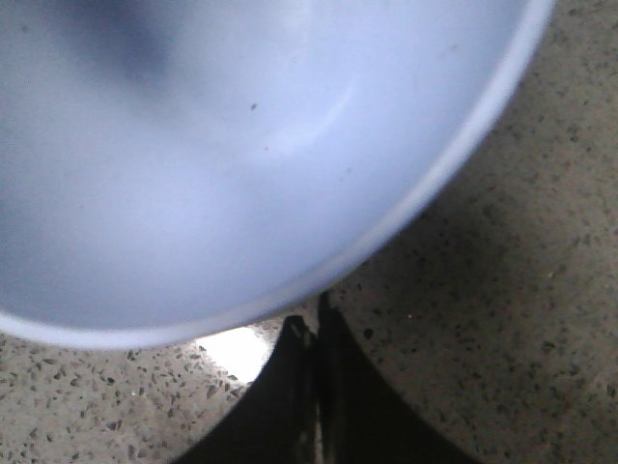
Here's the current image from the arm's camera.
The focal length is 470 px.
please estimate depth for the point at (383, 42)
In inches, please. 4.8 inches
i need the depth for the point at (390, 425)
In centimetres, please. 6.9 centimetres
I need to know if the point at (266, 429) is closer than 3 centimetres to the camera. no
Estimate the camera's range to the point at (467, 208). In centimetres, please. 16.0 centimetres
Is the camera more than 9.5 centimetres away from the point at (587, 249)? yes
